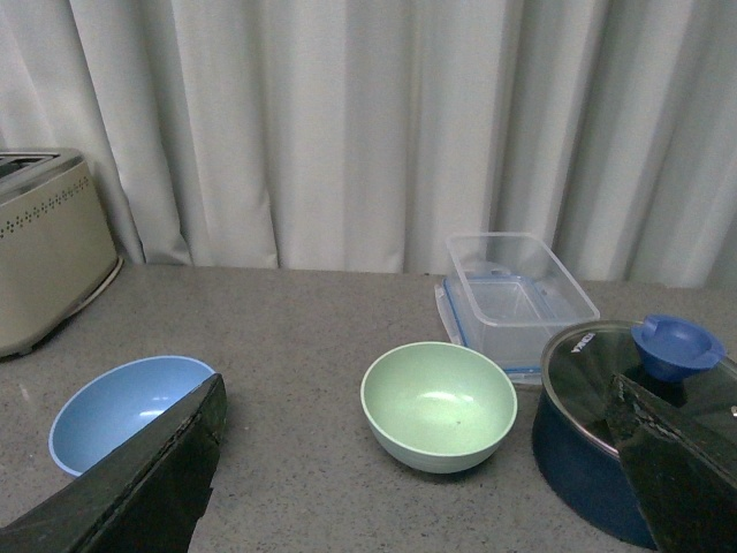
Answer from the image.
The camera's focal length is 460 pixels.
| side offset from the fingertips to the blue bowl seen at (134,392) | 9.0 in to the left |
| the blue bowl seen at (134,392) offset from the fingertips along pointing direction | 9.5 in |
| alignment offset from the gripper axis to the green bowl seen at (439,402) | 2.3 in to the right, then 10.0 in down |
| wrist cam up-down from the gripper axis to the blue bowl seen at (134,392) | 9.2 in down |
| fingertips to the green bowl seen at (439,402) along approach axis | 9.9 in |
